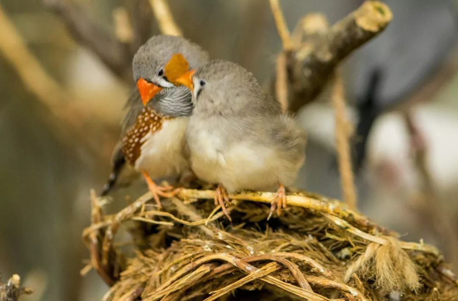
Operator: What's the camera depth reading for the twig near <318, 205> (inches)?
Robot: Roughly 10.8 inches.
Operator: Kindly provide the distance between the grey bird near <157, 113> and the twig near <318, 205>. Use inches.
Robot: Roughly 3.5 inches.
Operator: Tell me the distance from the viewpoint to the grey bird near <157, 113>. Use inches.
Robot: Roughly 12.3 inches.
